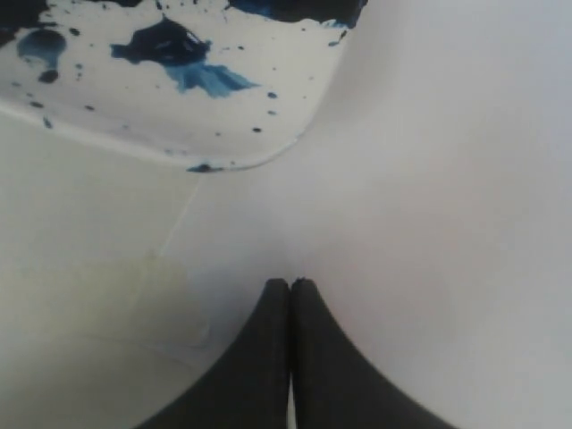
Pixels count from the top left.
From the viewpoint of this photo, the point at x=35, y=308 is 100 millimeters away.
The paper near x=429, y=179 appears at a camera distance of 178 millimeters.
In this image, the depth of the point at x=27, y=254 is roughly 101 millimeters.
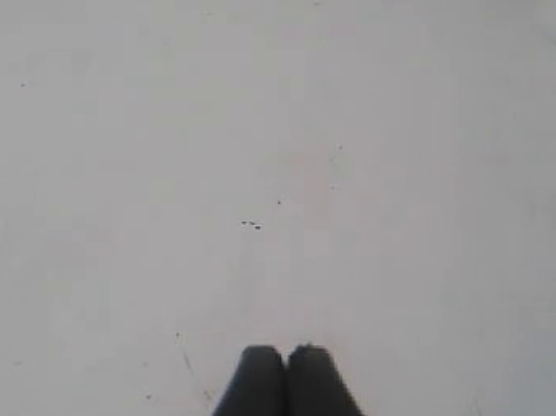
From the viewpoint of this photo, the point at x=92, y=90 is 416 millimeters away.
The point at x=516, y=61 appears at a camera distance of 398 millimeters.
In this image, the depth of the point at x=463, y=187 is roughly 334 millimeters.
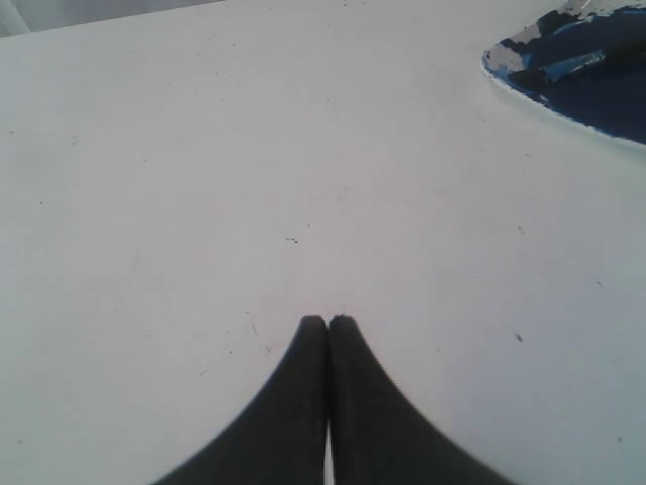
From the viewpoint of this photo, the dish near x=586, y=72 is 405 millimeters away.
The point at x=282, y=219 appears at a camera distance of 346 millimeters.
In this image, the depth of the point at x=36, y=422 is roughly 259 millimeters.
